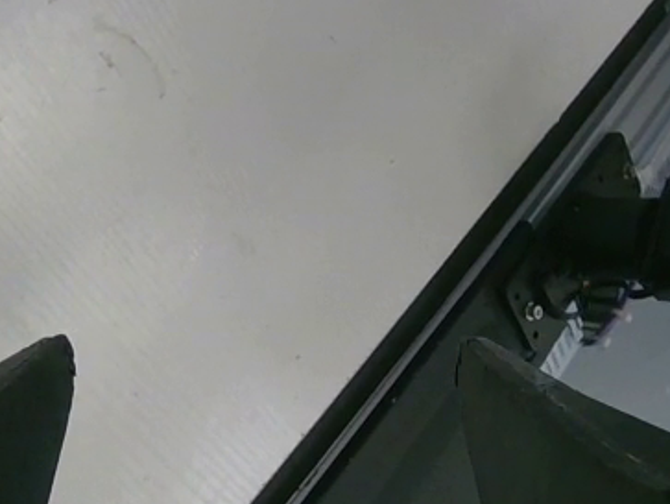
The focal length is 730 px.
- Check the photo: how much farther is the spot at (288, 403) than the spot at (52, 126)?
- 101 mm
- What's the camera's distance to the spot at (550, 93)?
- 571 mm
- Which is nearest the camera out of the spot at (54, 444) and the spot at (159, 333)?
- the spot at (54, 444)
- What's the distance from my viewpoint to the spot at (43, 133)?
- 311 mm
- In this image, is the spot at (458, 181) over 800 mm away from the camera?
- no
